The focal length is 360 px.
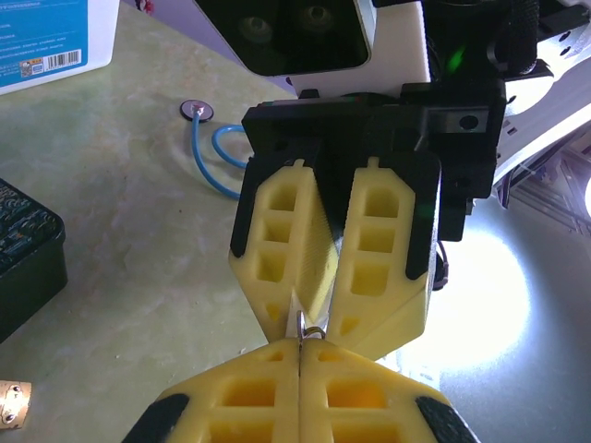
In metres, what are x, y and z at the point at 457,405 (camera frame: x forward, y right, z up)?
(0.404, 0.182, -0.207)

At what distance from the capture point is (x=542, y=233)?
714 millimetres

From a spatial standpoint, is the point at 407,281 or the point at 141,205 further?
the point at 141,205

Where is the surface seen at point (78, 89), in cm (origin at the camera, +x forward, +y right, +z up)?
(45.6, -27.5, 16.8)

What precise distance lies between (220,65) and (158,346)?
0.476 meters

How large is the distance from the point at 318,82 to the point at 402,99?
3.3cm

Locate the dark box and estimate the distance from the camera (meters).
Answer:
[28,249], 0.240 meters

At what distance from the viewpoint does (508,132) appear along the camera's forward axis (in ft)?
1.182

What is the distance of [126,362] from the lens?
0.300 m

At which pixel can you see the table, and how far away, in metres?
(139, 185), 0.408 metres

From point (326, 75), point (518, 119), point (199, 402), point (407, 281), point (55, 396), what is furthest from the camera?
point (518, 119)

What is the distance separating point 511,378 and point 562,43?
16.20 inches

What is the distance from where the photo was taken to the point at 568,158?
1.019 meters

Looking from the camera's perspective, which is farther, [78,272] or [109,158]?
[109,158]

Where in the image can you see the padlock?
(9, 406)

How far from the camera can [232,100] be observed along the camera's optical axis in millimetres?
570

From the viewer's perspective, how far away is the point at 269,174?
12.7 cm

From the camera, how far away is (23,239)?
0.242 m

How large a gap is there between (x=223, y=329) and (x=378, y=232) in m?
0.276

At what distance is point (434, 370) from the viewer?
1.366ft
